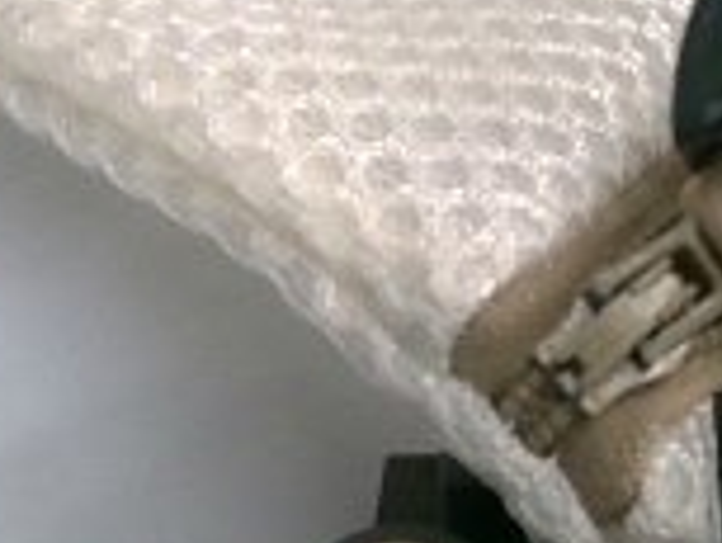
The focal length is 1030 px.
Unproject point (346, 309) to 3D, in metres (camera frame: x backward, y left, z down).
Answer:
(-0.075, 0.001, 0.003)

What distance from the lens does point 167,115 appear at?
7.9cm

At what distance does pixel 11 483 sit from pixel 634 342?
0.191ft

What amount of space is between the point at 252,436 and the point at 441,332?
0.134ft

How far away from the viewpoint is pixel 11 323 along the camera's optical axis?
103mm

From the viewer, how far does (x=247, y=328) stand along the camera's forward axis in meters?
0.113

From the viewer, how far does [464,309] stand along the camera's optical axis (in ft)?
0.235

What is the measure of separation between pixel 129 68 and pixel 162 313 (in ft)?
0.113

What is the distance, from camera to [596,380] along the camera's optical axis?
0.230ft

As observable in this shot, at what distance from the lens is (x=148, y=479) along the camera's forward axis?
3.95 inches

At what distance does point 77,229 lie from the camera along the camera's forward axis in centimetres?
11.1

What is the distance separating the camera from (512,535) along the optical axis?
7.8 centimetres

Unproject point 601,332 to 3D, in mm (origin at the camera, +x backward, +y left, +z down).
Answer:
(-70, -17, 4)

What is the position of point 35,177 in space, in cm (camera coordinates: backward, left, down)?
(-11.2, 3.3, -1.0)

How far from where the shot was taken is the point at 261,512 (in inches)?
4.07
